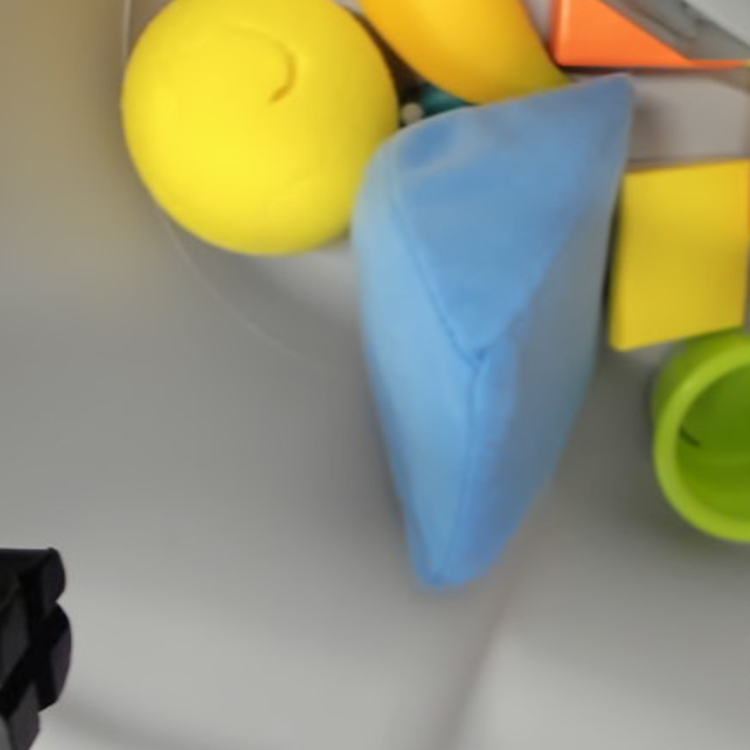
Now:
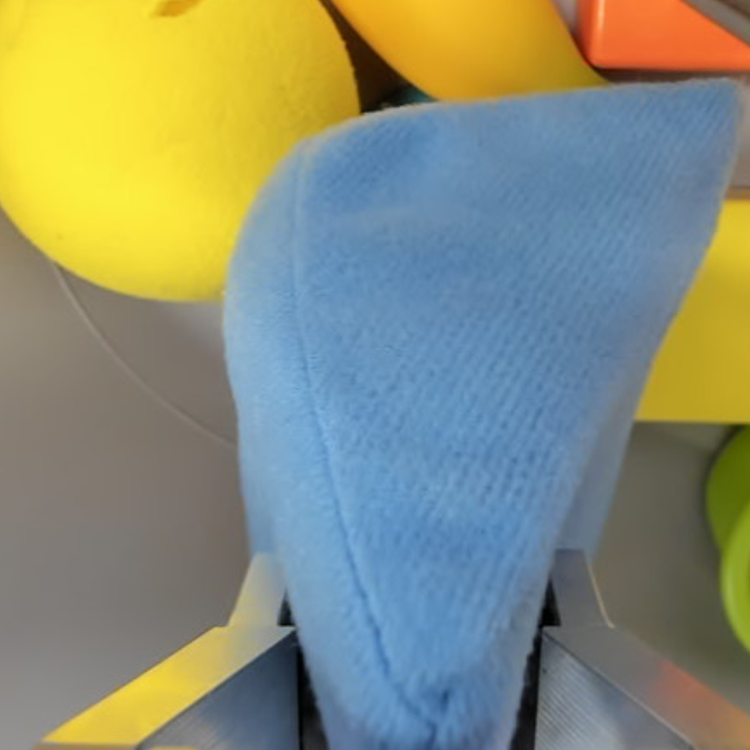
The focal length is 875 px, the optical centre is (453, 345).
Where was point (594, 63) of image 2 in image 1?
[559, 62]
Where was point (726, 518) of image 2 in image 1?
[661, 409]
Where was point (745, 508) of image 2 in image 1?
[673, 397]
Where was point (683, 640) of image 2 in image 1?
[634, 517]
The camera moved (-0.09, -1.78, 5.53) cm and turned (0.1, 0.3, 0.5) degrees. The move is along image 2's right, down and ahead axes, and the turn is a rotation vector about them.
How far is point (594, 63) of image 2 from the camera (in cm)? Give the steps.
In image 1: (559, 62)
Lens distortion: small
Corrected for the turn = (559, 62) rotated by (-0.1, -0.3, -0.5) degrees = (552, 63)
Parallax in x = 552 - 594 = -42 px
Pixels from centre = 552 - 453 = 99 px
Depth = (focal length * move right - pixels from centre * move ahead) / parallax = (875 * (-0.09) - 99 * 5.53) / (-42) = (-78.75 - 547.47) / (-42) = -626.22 / (-42) = 14.9 cm
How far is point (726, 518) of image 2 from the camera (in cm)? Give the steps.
In image 1: (661, 409)
Lens distortion: small
Corrected for the turn = (661, 409) rotated by (-0.1, -0.3, -0.5) degrees = (657, 409)
Parallax in y = 409 - 518 = -109 px
Pixels from centre = 409 - 345 = 64 px
Depth = (focal length * move down - pixels from centre * move ahead) / parallax = (875 * (-1.78) - 64 * 5.53) / (-109) = (-1557.5 - 353.92) / (-109) = -1911.42 / (-109) = 17.5 cm
